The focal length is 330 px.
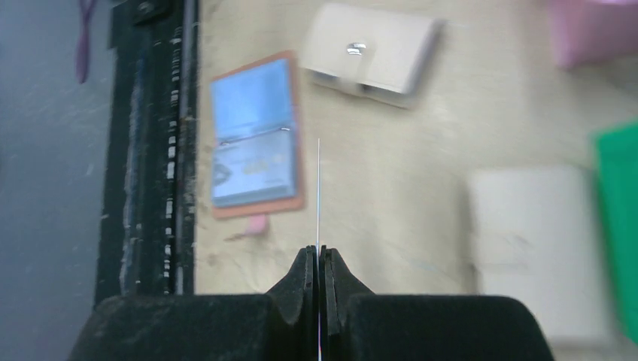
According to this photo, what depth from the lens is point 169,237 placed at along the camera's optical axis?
36.2 cm

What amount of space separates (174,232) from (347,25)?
281mm

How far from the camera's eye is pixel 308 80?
12.68 inches

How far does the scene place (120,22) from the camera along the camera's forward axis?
45.5 centimetres

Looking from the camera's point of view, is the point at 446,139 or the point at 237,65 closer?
the point at 446,139

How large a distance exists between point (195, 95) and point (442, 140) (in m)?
0.282

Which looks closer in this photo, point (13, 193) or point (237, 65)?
point (237, 65)

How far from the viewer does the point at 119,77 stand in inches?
17.11

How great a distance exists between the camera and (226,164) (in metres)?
0.328

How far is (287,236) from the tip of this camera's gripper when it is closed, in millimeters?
162

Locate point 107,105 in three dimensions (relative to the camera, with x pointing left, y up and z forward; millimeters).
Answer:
(293, 106, 435)

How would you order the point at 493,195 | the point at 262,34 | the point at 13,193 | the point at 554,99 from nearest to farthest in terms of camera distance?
the point at 493,195 → the point at 554,99 → the point at 262,34 → the point at 13,193

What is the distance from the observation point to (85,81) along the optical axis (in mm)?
464

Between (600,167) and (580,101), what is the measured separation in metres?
0.060

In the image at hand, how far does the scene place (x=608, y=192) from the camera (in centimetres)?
19.0

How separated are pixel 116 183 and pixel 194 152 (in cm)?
12.0

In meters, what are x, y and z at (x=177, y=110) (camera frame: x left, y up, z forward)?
(0.176, 0.089, 0.389)

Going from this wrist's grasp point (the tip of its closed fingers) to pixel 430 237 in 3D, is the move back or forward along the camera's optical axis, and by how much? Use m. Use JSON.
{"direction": "forward", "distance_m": 0.109}

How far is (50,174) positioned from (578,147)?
0.619 metres

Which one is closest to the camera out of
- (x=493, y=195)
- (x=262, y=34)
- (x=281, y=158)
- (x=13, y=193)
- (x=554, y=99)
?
(x=493, y=195)

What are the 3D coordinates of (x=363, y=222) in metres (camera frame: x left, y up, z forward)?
(-0.033, -0.033, 0.278)

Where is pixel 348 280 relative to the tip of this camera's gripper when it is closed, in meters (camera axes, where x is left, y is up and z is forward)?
(-0.010, 0.007, -0.047)

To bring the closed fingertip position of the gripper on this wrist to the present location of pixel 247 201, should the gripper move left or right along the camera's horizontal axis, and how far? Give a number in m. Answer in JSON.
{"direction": "left", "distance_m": 0.072}

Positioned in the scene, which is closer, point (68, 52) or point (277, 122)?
point (277, 122)

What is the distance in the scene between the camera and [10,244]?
1.554 ft

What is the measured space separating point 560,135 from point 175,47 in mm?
420

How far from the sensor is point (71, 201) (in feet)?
1.423
